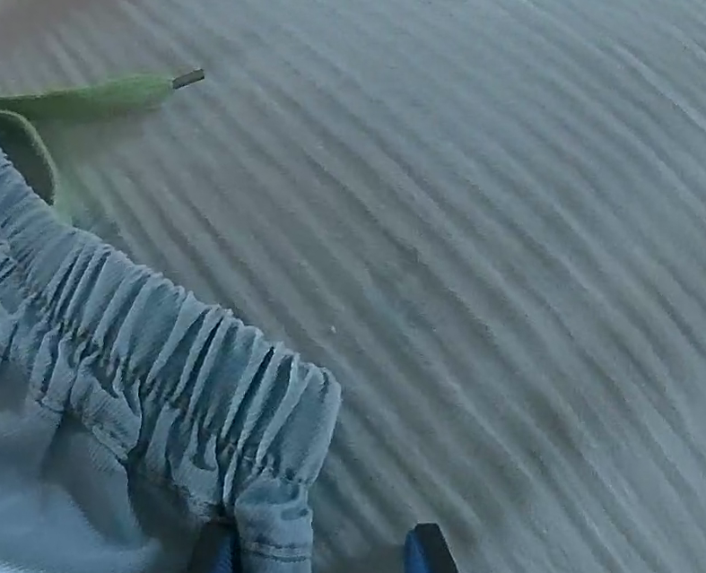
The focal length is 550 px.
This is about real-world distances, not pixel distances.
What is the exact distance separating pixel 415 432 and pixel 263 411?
0.122ft

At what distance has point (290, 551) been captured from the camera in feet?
0.366

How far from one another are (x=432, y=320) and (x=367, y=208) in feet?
0.119

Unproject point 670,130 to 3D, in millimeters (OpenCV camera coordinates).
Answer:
(93, -51, 141)

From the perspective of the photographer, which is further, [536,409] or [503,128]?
[503,128]

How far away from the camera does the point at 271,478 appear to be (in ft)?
0.387

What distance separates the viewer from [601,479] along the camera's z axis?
11.7cm

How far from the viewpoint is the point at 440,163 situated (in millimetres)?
151

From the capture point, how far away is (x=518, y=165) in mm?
146

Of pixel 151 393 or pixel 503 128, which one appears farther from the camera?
pixel 503 128

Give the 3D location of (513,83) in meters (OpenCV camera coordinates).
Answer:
(0.048, -0.063, 0.155)

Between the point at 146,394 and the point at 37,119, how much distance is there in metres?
0.140

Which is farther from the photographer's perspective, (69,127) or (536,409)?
(69,127)

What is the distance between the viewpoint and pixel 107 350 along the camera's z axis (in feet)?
0.429

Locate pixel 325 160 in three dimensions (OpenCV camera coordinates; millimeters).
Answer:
(-8, -37, 158)

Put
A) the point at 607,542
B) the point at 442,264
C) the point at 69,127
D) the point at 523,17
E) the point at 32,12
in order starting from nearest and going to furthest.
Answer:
the point at 607,542, the point at 442,264, the point at 523,17, the point at 69,127, the point at 32,12

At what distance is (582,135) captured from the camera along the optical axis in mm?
146

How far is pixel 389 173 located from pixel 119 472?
10.7 cm

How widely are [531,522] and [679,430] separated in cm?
4.4

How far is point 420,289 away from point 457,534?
0.062m

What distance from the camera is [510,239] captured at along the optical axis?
0.140 metres

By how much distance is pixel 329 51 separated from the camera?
172 mm

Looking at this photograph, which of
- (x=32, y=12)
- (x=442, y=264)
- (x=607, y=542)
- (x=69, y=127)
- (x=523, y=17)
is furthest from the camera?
(x=32, y=12)
